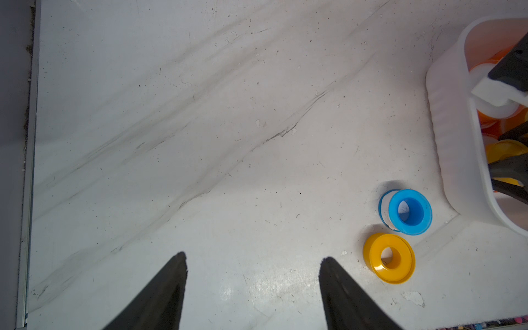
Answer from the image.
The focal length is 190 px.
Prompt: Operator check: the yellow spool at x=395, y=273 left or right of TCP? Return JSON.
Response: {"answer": "right"}

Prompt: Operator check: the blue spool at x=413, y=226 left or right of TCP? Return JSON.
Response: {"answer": "right"}

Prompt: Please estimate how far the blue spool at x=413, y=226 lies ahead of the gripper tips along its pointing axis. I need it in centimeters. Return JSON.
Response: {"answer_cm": 11.2}

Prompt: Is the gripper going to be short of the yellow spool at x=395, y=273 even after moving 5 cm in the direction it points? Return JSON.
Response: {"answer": true}

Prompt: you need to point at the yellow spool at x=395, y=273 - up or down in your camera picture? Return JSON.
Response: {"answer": "down"}

